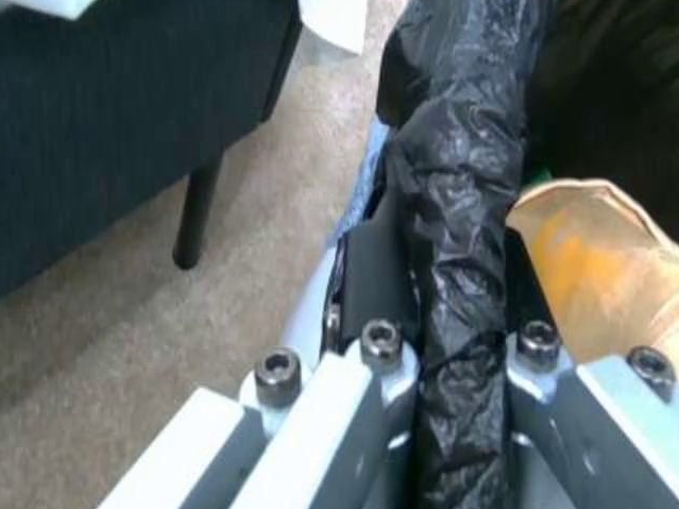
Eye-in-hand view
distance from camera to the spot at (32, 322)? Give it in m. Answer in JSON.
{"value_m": 0.481}
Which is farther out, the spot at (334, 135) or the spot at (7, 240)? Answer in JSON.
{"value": "spot at (334, 135)"}
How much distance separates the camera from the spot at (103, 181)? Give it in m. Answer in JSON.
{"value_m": 0.310}
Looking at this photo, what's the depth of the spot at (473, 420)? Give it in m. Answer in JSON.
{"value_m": 0.084}
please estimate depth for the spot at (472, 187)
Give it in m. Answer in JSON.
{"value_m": 0.099}
